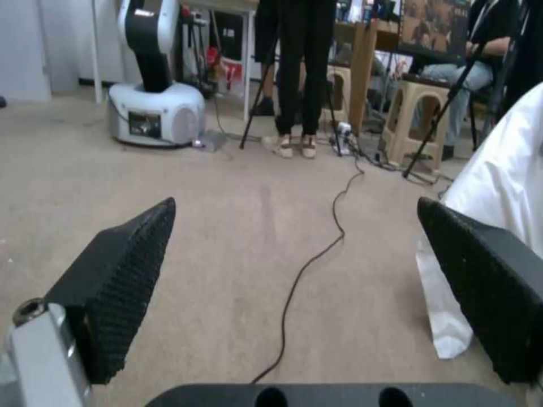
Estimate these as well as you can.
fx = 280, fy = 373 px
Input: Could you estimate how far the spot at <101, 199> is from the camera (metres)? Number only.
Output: 1.10
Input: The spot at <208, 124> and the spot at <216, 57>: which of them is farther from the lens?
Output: spot at <216, 57>
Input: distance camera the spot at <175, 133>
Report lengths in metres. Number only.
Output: 1.61
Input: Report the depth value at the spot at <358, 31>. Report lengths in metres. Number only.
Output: 2.53
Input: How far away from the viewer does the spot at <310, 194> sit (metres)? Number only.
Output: 1.41
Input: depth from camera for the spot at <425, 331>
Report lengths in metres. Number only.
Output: 0.78
